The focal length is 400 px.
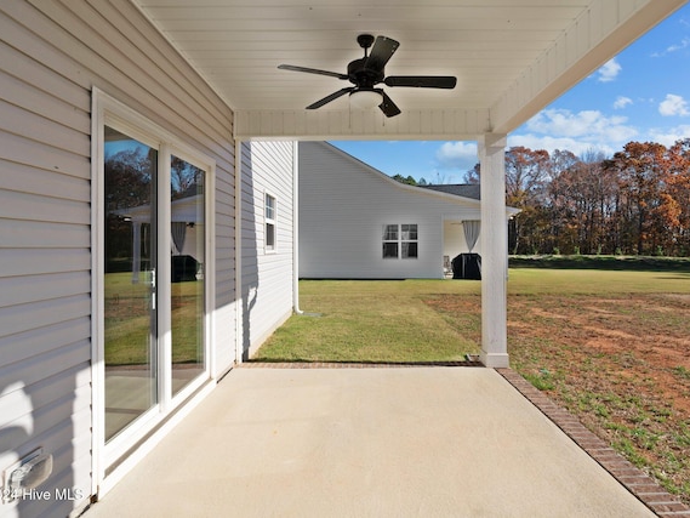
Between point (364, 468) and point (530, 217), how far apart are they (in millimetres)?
29248

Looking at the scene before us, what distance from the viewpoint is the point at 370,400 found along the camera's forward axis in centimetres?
360

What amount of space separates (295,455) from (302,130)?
341cm

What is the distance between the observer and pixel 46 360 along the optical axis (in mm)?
1867

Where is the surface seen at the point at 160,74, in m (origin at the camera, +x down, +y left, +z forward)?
(-1.34, 1.33, 2.99)

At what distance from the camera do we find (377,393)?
12.4 ft

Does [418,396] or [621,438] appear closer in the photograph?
[621,438]

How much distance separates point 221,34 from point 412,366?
3748 millimetres

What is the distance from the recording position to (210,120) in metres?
3.96

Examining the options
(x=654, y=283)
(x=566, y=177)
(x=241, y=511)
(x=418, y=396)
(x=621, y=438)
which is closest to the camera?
(x=241, y=511)

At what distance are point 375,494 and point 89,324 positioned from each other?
1779 mm

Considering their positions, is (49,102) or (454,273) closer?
(49,102)

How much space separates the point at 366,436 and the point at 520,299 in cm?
855

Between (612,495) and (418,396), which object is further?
(418,396)

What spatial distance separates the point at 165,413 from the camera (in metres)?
3.04

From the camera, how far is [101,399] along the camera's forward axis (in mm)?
2244

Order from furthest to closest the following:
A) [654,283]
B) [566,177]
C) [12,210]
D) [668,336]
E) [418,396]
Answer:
[566,177]
[654,283]
[668,336]
[418,396]
[12,210]

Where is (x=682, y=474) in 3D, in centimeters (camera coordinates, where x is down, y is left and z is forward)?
(132, -206, 239)

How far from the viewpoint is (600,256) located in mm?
24954

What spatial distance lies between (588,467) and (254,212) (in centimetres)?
450

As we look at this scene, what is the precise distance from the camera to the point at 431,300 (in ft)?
33.4

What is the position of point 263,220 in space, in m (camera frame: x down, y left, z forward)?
(-0.58, 1.20, 6.05)

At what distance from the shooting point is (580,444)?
270 cm
